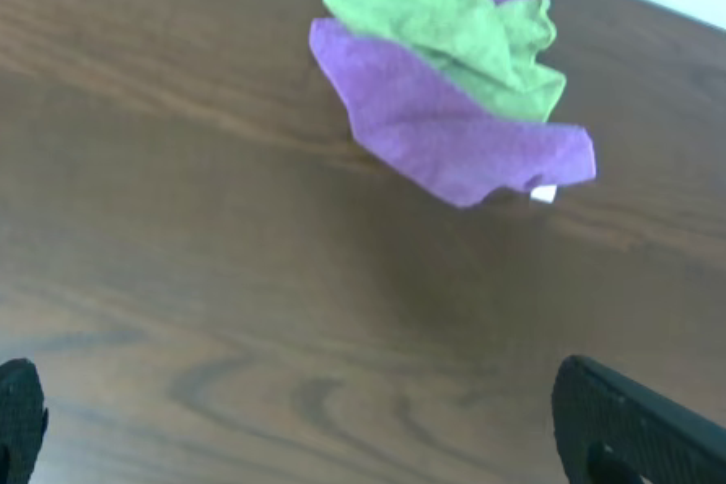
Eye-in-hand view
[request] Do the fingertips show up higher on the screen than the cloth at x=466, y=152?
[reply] no
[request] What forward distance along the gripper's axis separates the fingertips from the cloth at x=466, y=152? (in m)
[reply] 0.352 metres
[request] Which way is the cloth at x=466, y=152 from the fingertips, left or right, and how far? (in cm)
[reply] right 14.6 centimetres
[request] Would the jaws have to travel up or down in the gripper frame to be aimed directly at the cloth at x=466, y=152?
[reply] down
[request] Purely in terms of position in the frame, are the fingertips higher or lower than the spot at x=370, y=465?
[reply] higher
